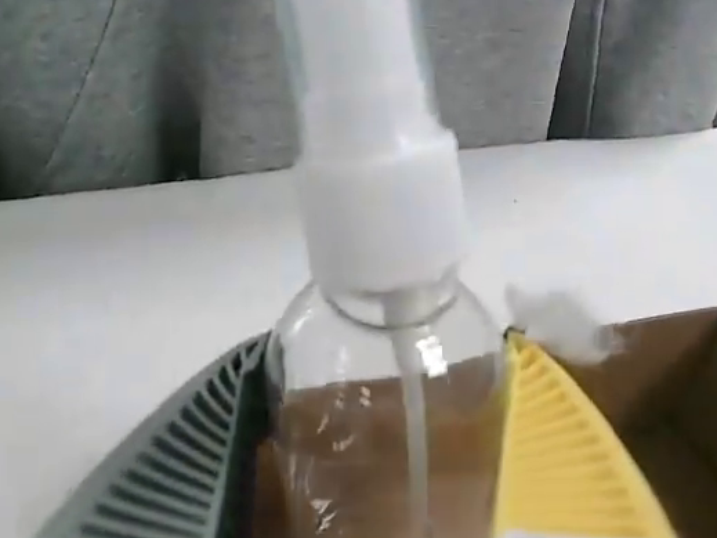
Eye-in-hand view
point-to-point distance the surface at (278,259)–the surface at (608,20)	22 centimeters
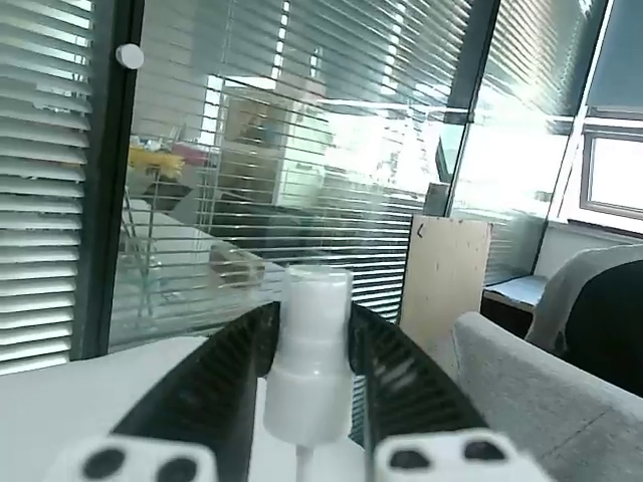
point-to-point distance the surface at (186,277)–the surface at (552,50)	129 centimeters
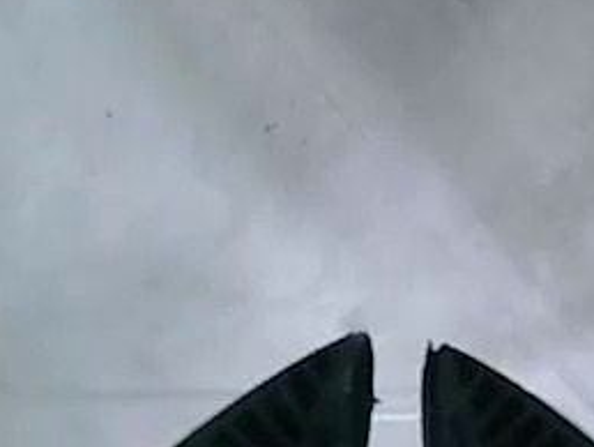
point-to-point distance the surface at (295,56)–the surface at (81,402)	6 centimeters
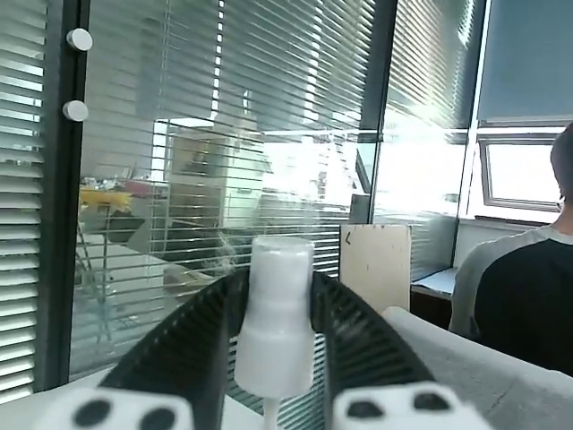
point-to-point distance the surface at (269,309)–the surface at (371,94)	110 centimeters
